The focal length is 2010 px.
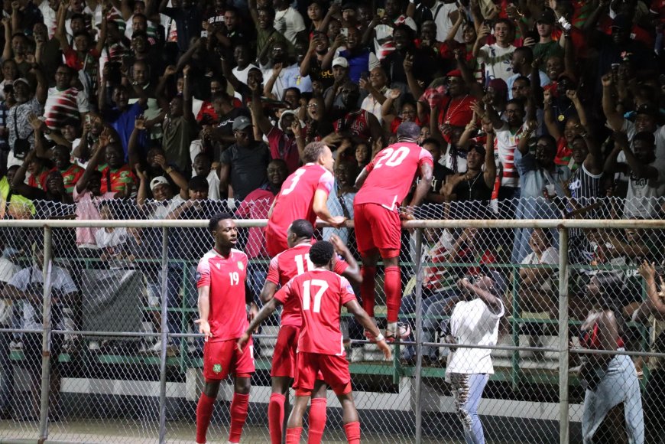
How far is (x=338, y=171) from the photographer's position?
77.2 feet

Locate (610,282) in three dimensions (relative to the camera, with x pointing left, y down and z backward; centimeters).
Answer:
(-245, 54, -1769)

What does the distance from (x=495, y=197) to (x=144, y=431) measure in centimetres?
473

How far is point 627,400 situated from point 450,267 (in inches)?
112

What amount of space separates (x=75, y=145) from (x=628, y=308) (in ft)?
48.3

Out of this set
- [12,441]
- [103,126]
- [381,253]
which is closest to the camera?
[381,253]

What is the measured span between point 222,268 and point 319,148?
1405 millimetres

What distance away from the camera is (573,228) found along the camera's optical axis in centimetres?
1736

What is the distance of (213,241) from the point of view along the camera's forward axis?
70.5 ft

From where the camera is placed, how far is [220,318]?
1786 centimetres

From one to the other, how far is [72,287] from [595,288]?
6.40m

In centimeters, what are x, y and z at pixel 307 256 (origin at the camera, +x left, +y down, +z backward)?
(21, 29, -1672)

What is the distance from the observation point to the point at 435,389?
20234 mm

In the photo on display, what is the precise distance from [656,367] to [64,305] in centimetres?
703

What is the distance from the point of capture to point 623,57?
2309 centimetres

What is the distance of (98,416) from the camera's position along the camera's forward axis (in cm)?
2337

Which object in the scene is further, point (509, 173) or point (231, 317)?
point (509, 173)

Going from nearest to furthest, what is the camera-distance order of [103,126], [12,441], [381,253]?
1. [381,253]
2. [12,441]
3. [103,126]

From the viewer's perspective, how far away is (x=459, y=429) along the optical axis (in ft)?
66.8

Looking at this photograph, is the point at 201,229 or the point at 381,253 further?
the point at 201,229

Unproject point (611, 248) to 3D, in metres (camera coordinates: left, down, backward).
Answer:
(-2.50, 0.24, -18.05)

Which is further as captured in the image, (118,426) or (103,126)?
(103,126)

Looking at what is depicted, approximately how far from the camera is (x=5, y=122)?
32.5 metres
